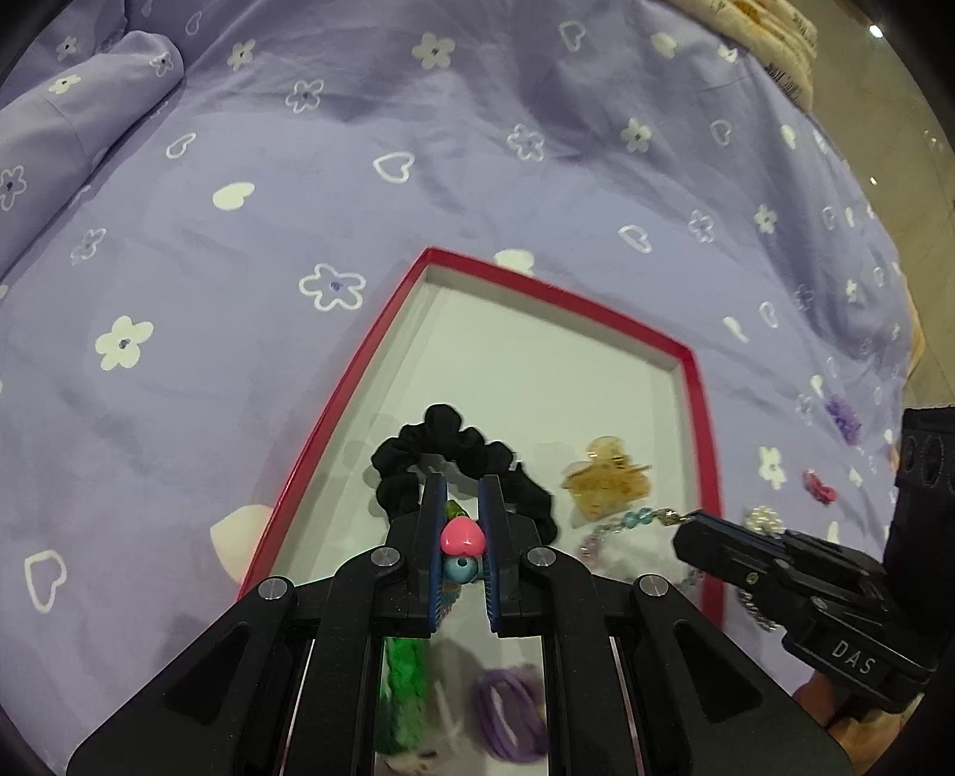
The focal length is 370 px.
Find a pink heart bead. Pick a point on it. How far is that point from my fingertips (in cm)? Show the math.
Where the fingertips would meet: pixel (459, 488), depth ≈ 13.1 cm
Pink heart bead: pixel (462, 537), depth ≈ 8.7 cm
Ahead = object depth - fingertip depth = 8.7 - 13.1 = -4.4 cm
Right of the fingertips ≈ 0.1 cm
Down from the fingertips ≈ 0.1 cm
Total distance = √(ahead² + right² + down²) = √((-4.4)² + 0.1² + 0.1²) = 4.4 cm
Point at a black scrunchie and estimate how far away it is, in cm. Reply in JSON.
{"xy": [442, 434], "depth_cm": 15.8}
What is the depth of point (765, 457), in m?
0.234
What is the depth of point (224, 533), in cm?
12.8
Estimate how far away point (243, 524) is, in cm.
13.3
